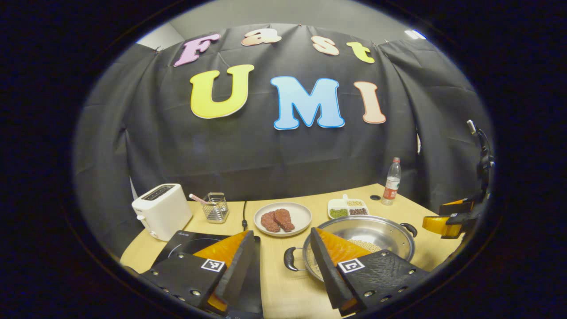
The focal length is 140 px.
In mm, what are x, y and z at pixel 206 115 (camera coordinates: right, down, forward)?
(-374, -257, 583)

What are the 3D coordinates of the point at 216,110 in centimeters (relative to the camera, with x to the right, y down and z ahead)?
(-32.4, -28.6, 58.7)

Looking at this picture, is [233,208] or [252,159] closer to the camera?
[233,208]

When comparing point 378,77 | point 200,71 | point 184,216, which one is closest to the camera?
point 184,216

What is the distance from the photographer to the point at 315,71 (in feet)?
2.05

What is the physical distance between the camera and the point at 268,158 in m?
0.68

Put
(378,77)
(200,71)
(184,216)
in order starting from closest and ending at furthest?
(184,216) → (200,71) → (378,77)

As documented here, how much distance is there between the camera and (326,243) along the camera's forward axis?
4.27 inches

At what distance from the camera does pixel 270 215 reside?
513 mm

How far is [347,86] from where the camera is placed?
0.66m

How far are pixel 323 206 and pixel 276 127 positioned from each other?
462 mm

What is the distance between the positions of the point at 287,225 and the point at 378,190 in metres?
0.56

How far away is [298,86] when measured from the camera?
0.62 meters

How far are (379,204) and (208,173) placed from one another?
832 mm

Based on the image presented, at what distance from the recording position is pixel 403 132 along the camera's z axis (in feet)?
2.40

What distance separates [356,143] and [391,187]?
0.36 m

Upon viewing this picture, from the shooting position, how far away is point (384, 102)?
27.53 inches

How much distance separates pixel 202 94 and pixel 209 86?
5.9cm

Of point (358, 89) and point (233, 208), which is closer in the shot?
point (233, 208)

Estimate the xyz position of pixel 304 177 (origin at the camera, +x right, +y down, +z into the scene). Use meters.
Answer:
(0.107, 0.089, 0.728)

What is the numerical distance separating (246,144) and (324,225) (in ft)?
1.69

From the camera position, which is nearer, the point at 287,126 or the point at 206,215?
the point at 206,215

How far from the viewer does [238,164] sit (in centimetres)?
66.5
